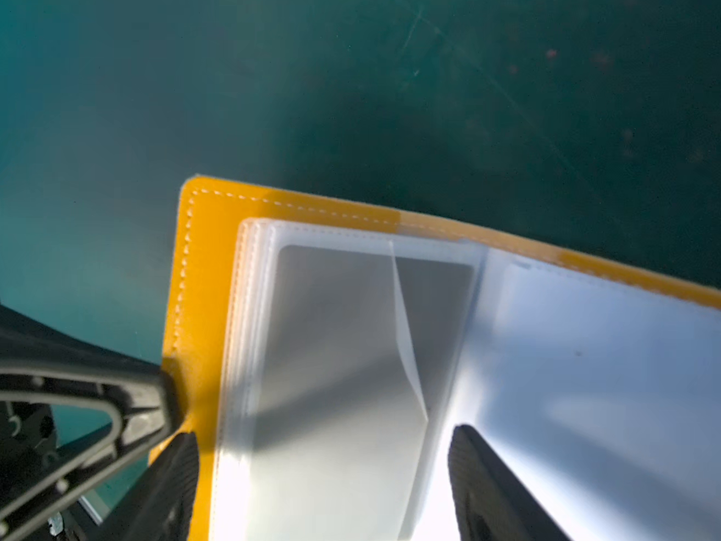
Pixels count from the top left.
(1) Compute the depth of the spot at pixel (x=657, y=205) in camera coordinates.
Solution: 92 mm
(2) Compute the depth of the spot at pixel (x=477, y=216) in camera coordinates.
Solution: 110 mm
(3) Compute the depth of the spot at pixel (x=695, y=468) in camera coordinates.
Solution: 93 mm
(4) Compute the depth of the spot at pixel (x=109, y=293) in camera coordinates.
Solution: 230 mm
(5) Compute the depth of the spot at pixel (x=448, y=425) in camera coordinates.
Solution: 116 mm
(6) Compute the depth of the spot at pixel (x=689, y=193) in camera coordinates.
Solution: 89 mm
